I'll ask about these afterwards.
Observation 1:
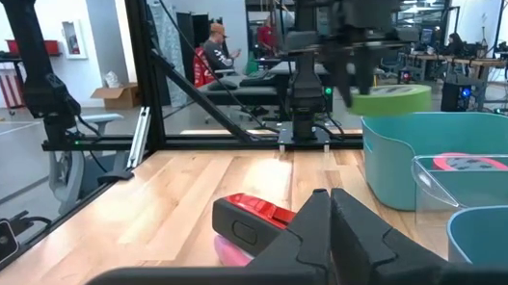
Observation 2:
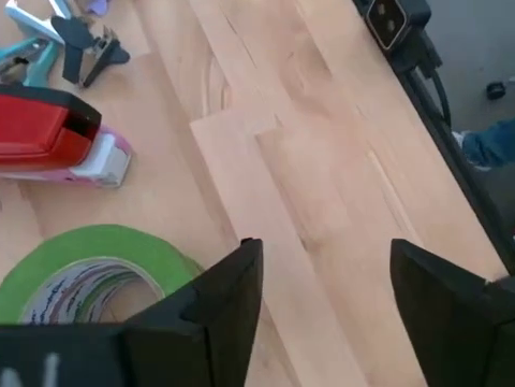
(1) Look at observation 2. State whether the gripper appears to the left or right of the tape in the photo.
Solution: right
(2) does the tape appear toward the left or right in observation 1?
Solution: right
